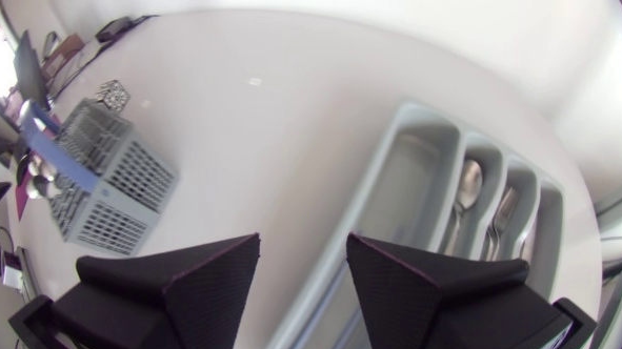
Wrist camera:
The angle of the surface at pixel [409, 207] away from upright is 87 degrees.
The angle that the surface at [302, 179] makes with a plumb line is 90 degrees.
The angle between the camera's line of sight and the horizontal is 63 degrees.
